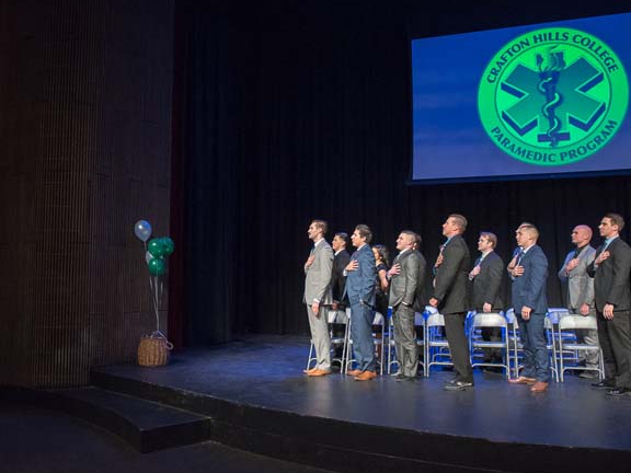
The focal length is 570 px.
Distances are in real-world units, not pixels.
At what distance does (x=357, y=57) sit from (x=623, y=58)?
12.6 feet

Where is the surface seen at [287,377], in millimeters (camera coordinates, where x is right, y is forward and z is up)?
(-258, 5218, -1288)

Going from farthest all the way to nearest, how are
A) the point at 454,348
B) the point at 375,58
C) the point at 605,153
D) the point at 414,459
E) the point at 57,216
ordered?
the point at 375,58
the point at 605,153
the point at 57,216
the point at 454,348
the point at 414,459

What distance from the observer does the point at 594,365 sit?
5833 mm

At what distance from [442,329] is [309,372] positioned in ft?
8.41

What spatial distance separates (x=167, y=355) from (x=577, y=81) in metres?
6.14

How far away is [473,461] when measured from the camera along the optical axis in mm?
3145

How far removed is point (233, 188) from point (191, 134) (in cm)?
132

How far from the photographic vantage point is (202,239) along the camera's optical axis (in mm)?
8291

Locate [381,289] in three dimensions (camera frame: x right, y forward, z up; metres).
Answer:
(0.68, 5.93, -0.55)

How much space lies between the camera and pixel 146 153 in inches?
252

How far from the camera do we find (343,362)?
5642 mm

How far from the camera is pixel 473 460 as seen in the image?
124 inches

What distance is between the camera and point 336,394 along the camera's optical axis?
4.38 m

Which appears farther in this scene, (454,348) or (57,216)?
(57,216)

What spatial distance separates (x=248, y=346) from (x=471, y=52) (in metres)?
5.17

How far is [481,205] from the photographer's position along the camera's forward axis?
878 cm

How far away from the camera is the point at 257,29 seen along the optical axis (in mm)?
10128

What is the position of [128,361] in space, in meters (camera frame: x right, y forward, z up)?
(-2.00, 6.01, -1.34)

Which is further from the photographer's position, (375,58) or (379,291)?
(375,58)

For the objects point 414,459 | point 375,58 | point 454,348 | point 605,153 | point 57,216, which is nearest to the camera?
point 414,459

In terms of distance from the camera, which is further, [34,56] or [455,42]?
[455,42]

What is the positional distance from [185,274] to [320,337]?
334 cm
